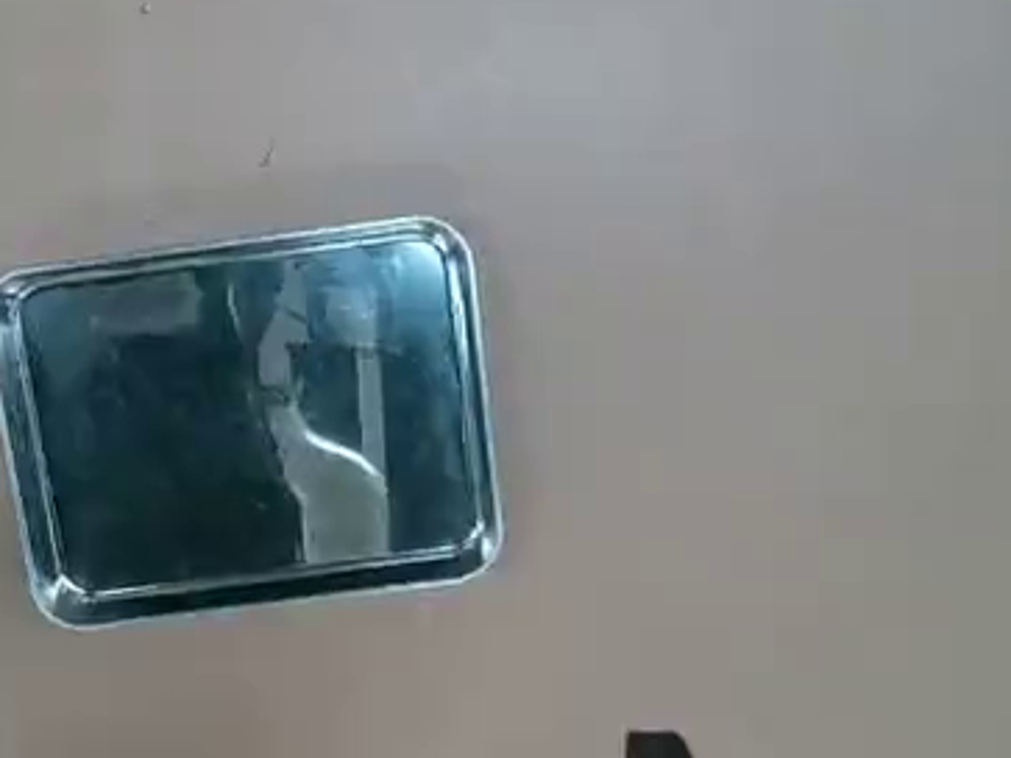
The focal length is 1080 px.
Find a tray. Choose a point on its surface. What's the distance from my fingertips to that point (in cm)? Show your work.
Where the fingertips would meet: at (317, 742), depth ≈ 15.6 cm
Tray: at (238, 413), depth ≈ 59.8 cm
Forward = object depth − fingertip depth = 59.8 − 15.6 = 44.2 cm
Right of the fingertips ≈ -6.8 cm
Down from the fingertips ≈ -2.7 cm
Distance = √(forward² + right² + down²) = √(44.2² + (-6.8)² + (-2.7)²) = 44.8 cm
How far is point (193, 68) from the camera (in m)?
0.576
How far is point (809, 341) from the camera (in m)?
0.600
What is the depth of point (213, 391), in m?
0.595
